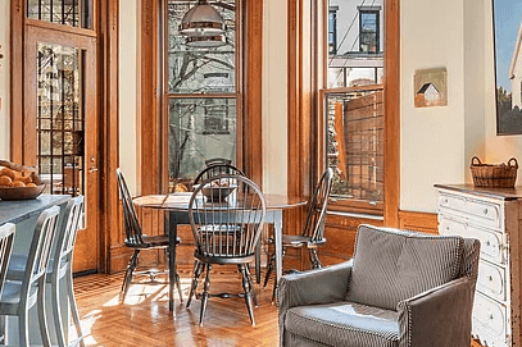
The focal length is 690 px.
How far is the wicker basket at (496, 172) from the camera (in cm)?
405.1
